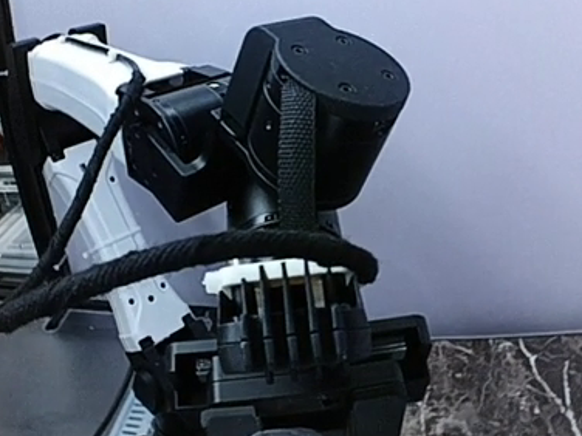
I'm trying to tell which is farther from the camera, pixel <267, 91> or pixel <239, 391>.
=> pixel <267, 91>
Depth ordering question: pixel <62, 2> in front of pixel <251, 36> relative to the camera?
=> No.
Find the depth of pixel <23, 178>. [inches] No need to be exact. Digits only.
=> 25
